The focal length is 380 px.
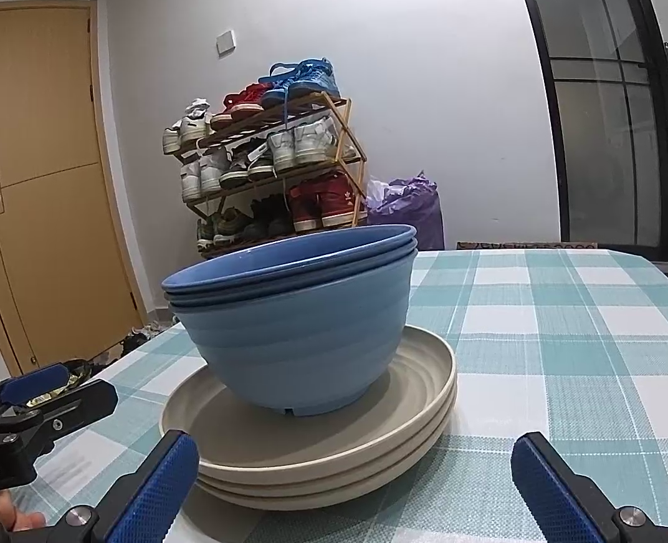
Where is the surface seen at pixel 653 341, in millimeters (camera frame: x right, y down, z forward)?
(287, 51, 252)

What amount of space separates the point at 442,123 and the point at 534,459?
1277 millimetres

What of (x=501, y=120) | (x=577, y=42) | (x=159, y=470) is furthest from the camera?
(x=577, y=42)

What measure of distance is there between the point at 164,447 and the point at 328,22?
1.53 meters

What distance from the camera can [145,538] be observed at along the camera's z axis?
0.212 feet

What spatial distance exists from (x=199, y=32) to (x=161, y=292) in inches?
57.95

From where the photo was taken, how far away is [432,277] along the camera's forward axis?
536 mm

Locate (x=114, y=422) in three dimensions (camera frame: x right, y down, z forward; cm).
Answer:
(-20.9, 13.3, 29.6)

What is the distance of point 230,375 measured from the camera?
207 millimetres

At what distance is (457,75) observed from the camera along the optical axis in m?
1.12

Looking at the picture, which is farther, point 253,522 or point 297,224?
point 297,224

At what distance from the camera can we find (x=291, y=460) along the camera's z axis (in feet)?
0.61

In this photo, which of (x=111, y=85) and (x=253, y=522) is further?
(x=111, y=85)

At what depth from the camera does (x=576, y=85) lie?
1.43 metres

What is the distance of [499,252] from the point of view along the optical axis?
1.992 feet

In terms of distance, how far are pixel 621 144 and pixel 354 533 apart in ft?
6.66

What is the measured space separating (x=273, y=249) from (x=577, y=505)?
0.974 feet

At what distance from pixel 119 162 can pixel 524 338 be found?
91.62 inches

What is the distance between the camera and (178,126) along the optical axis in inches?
52.46

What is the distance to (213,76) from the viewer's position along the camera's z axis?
153.2cm

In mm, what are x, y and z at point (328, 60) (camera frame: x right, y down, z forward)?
(-30, -802, 1287)

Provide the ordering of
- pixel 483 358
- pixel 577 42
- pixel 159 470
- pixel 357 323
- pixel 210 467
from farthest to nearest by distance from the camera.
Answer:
pixel 577 42 → pixel 483 358 → pixel 357 323 → pixel 210 467 → pixel 159 470

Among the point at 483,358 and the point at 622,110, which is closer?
the point at 483,358
